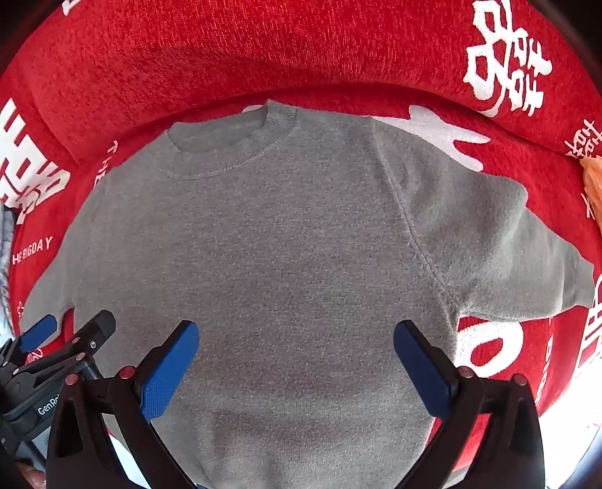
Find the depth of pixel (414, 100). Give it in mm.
Close to 196 mm.
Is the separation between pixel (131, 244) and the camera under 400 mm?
Yes
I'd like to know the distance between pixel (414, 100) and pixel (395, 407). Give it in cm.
30.5 cm
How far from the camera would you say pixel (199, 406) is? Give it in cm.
Depth: 15.4 cm.
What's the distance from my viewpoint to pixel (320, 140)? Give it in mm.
Roughly 190 mm.
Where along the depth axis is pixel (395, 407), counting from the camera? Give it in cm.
13.6 cm from the camera.
